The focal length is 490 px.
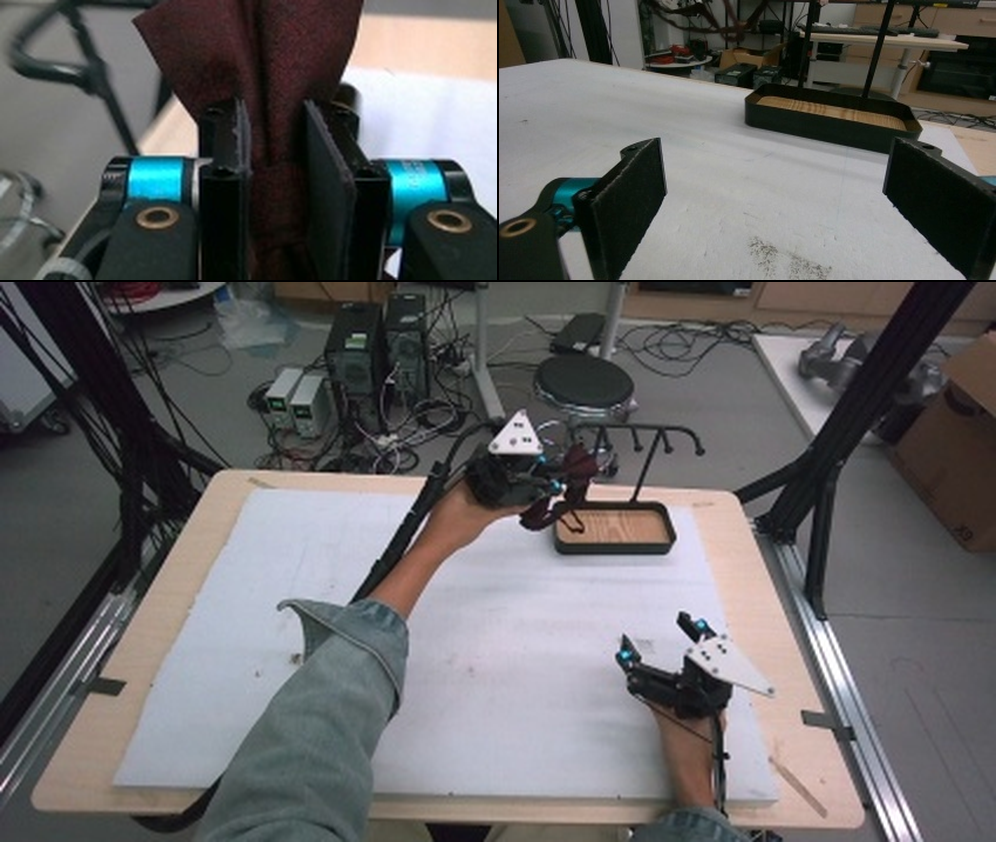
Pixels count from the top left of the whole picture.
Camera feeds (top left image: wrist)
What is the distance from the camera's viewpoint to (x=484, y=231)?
0.07 meters

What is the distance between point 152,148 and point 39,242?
2.855ft

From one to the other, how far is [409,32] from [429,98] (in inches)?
4.59

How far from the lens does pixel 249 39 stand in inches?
4.72

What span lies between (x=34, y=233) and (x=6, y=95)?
78.4 centimetres

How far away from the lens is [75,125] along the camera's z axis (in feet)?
5.06

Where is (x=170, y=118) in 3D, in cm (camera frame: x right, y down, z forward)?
(-7.3, -2.0, 45.3)

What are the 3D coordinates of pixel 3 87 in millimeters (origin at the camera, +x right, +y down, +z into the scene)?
(-928, -201, 1802)

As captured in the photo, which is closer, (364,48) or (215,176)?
(215,176)

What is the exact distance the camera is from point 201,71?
0.12 metres

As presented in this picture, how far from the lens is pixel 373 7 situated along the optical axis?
1636 millimetres

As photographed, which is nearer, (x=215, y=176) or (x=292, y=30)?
(x=215, y=176)

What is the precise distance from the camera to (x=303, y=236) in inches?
4.03

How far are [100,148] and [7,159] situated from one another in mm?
314

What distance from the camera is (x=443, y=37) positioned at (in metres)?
0.47

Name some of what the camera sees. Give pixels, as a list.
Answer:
- dark red bow tie (267, 75)

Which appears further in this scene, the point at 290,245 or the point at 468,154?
the point at 468,154

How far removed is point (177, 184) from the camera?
0.274ft
